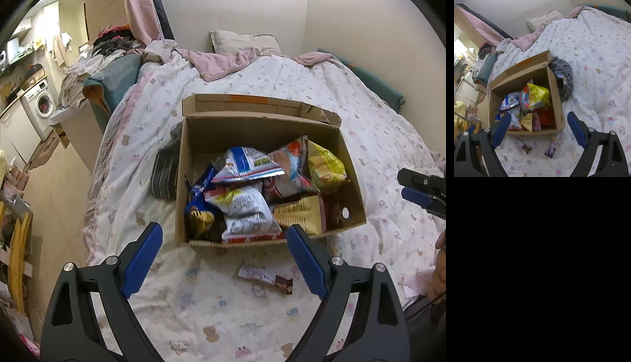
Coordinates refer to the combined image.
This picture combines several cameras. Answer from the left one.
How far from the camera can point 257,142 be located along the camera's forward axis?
306mm

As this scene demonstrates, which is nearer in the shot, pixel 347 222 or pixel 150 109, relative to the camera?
pixel 347 222

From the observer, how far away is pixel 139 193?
1.025 ft

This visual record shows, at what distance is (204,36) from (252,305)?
1.711 meters

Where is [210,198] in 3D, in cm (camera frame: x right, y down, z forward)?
(-1.9, 2.7, 23.7)

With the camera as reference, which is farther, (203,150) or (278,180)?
(203,150)

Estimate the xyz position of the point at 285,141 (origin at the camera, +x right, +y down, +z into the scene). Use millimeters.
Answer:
(115, -70, 305)

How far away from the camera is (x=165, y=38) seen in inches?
29.86

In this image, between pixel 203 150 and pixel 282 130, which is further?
pixel 203 150

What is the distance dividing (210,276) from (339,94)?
91.8cm

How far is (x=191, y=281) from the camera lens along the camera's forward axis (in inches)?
8.44

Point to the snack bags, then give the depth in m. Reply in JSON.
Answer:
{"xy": [245, 206], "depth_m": 0.210}

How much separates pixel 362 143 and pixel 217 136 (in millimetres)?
470

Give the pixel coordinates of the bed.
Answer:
(361, 91)

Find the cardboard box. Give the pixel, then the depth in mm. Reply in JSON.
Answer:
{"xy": [353, 178], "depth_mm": 229}

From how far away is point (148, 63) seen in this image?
582 mm

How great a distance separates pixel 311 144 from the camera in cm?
25.6

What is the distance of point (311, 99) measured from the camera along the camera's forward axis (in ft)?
1.865

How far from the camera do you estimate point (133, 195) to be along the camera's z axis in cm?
31.1

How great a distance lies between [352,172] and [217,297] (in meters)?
0.292
